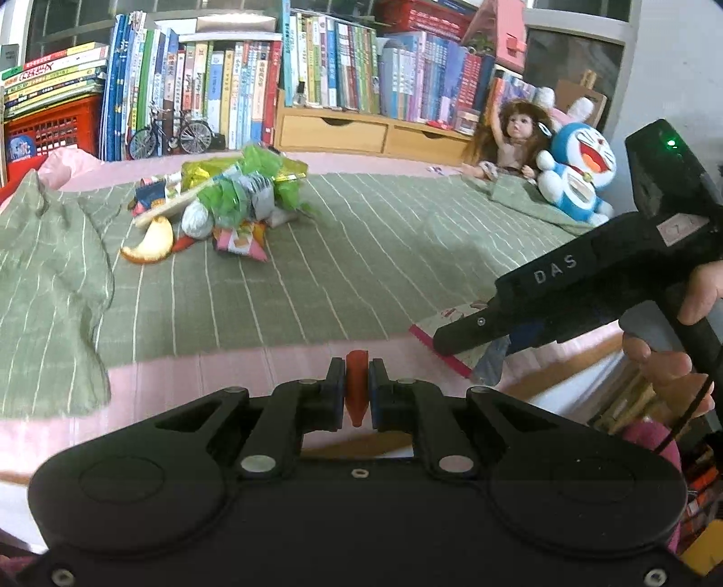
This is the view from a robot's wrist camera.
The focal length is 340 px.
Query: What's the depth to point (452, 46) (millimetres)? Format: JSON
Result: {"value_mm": 652}
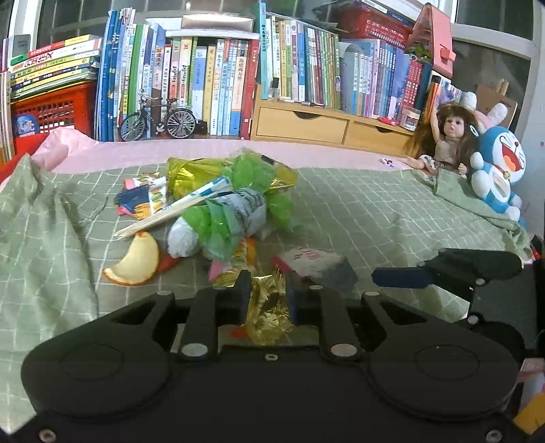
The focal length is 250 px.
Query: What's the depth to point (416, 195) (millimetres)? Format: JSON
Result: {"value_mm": 458}
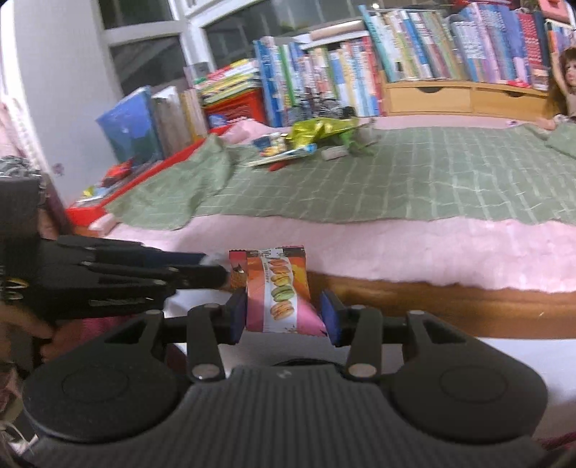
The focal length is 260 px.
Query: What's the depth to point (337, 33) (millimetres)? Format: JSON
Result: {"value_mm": 600}
